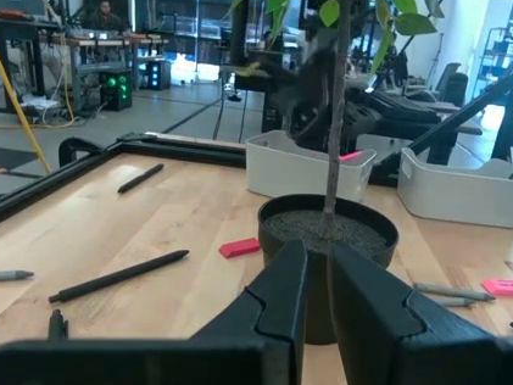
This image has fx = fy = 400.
Measured from the fingertips, the plant pot at column 296, row 206 is 28.4 cm away.
